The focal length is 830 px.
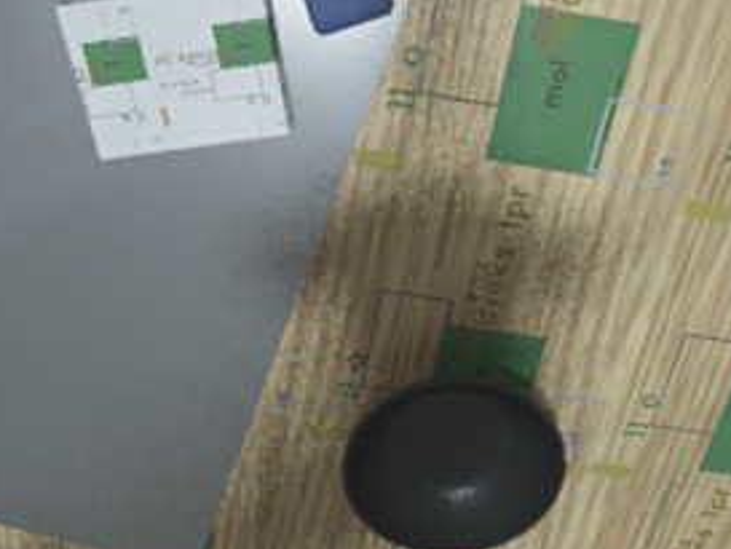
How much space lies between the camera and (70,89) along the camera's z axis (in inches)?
14.20

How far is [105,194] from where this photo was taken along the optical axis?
0.382m

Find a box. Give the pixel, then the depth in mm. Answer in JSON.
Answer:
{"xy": [178, 65], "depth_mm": 330}

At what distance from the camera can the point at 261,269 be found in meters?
0.400

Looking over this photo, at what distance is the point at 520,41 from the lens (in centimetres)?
35.1

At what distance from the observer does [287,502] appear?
0.466 metres

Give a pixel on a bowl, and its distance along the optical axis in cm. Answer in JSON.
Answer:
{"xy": [453, 467], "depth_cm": 44.9}

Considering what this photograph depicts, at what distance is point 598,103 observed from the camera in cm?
36.3
